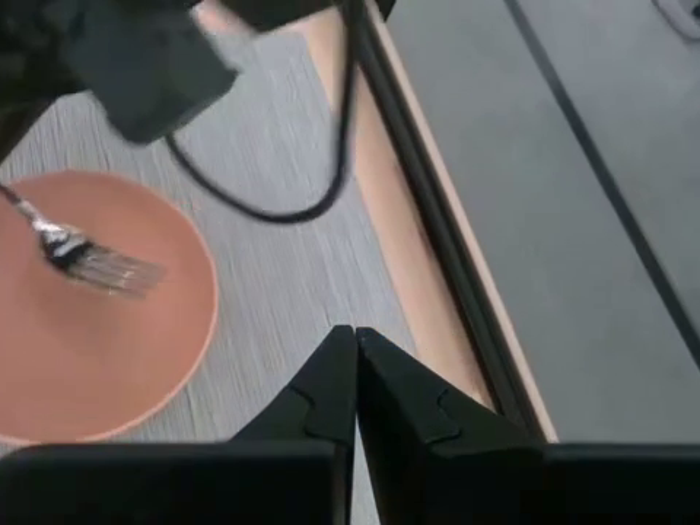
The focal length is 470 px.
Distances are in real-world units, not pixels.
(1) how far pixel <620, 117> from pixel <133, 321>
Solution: 95 in
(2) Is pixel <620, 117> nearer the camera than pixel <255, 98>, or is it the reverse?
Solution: Pixel <255, 98>
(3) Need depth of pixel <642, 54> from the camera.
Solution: 97 in
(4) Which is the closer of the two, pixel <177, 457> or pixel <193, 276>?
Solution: Pixel <177, 457>
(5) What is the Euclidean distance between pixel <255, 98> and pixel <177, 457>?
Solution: 19 in
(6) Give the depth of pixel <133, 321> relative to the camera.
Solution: 12 in
